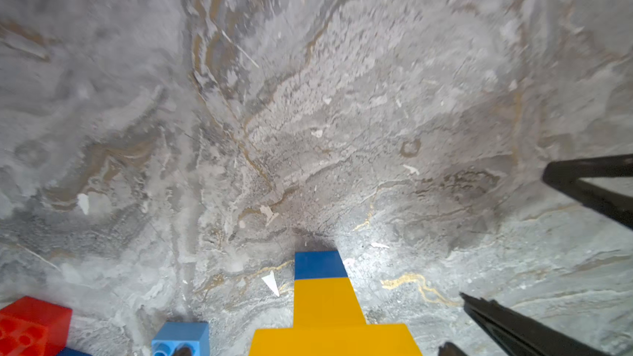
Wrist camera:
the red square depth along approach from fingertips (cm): 5
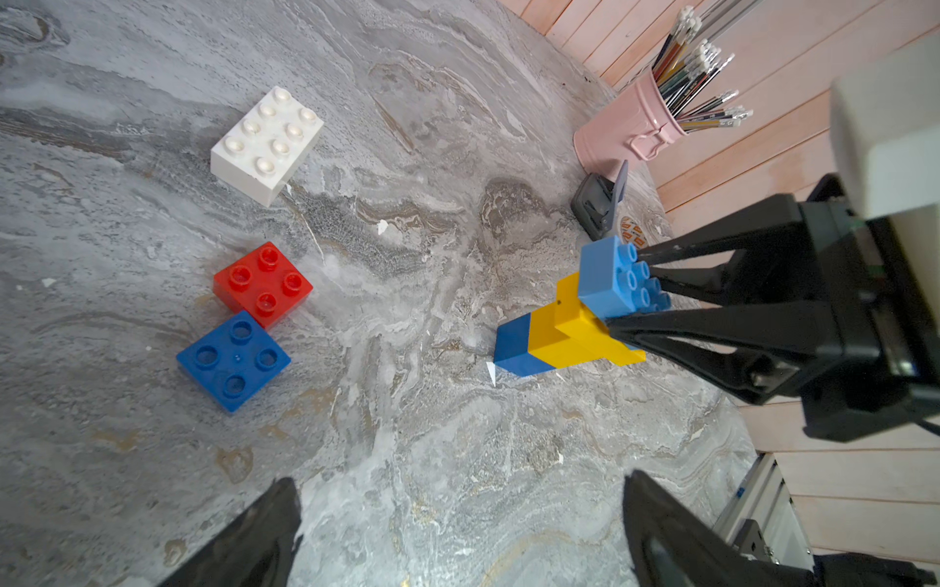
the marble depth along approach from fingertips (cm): 8
